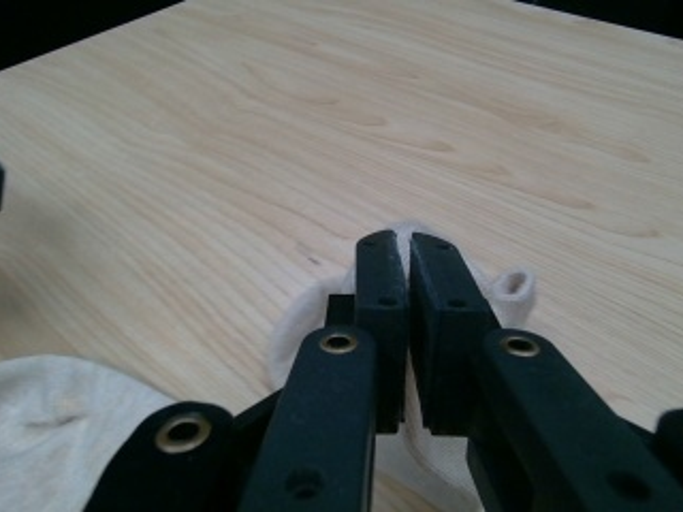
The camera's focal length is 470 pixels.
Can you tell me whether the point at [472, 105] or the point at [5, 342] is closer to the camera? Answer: point at [5, 342]
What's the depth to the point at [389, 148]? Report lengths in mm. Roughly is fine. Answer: 280
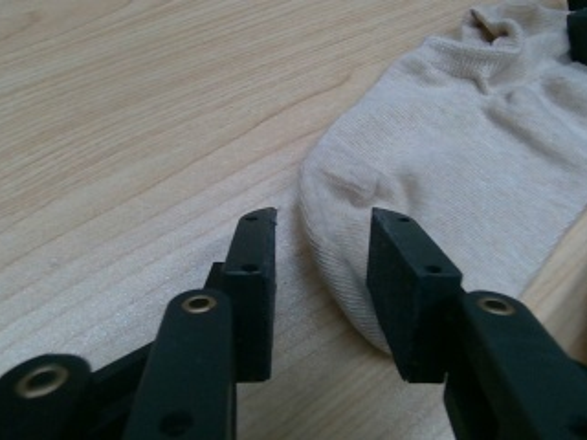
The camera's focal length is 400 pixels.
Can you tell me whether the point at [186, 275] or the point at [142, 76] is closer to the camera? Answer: point at [186, 275]
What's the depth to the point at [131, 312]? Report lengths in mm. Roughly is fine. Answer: 105
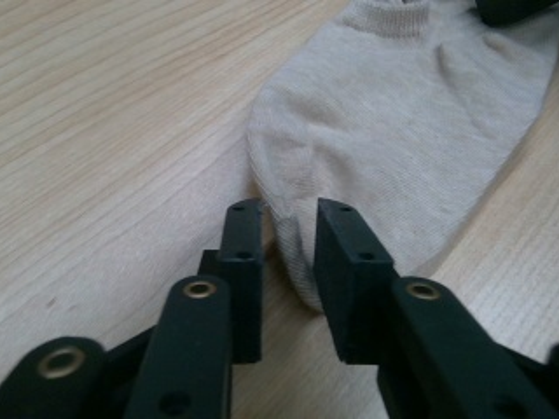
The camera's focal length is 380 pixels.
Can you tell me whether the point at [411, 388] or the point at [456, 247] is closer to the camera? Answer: point at [411, 388]
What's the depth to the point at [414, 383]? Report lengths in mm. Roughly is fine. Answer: 64
